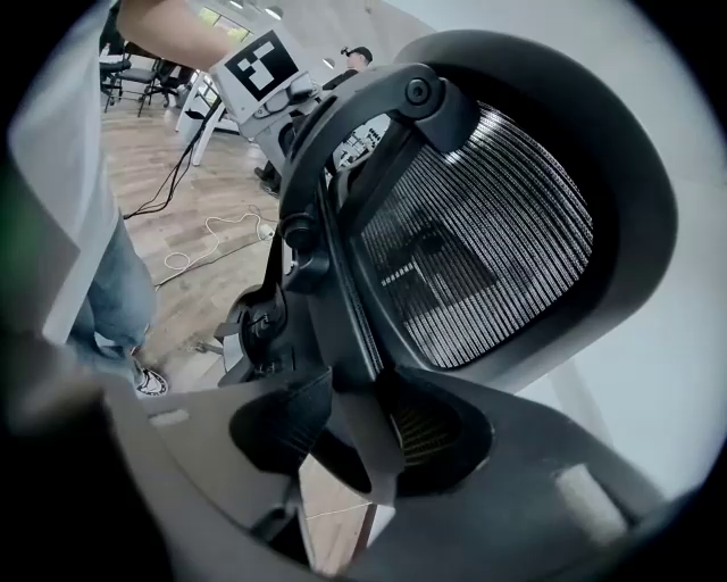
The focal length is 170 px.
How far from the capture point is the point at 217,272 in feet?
3.032

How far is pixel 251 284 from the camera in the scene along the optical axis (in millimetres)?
1083

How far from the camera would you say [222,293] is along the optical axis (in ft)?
2.935

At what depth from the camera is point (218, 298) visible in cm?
86.4

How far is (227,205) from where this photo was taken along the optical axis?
118.5 centimetres

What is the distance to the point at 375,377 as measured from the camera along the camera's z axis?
9.7 centimetres
